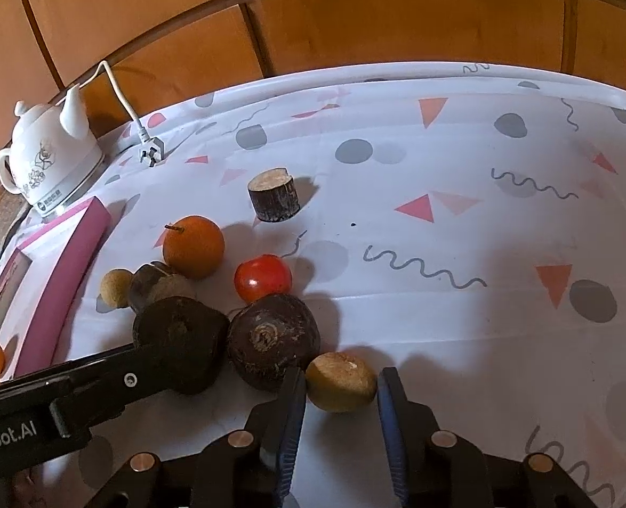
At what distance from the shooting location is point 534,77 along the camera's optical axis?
29.2 centimetres

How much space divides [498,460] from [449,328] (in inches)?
3.20

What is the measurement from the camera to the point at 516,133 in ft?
0.747

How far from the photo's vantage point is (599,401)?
0.091 m

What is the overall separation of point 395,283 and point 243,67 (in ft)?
1.212

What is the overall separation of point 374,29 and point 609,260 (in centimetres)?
34.3

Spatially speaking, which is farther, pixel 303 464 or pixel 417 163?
pixel 417 163

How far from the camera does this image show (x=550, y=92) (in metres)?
0.275

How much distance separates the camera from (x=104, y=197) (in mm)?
321

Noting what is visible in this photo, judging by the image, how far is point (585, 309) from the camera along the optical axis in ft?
0.402

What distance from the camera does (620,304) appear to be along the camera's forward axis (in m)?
0.116

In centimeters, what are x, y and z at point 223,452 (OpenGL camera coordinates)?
(-2.4, -4.8, -6.9)

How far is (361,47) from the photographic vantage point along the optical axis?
1.113 feet

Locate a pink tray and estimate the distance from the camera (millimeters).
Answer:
[76,269], 228 millimeters

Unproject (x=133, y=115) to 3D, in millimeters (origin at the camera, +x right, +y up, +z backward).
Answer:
(-214, 169, -323)

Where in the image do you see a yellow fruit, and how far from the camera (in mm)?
(341, 381), 115 mm

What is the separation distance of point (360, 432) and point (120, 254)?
9.09 inches

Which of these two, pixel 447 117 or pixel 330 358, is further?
pixel 447 117

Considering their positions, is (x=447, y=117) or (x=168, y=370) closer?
(x=168, y=370)
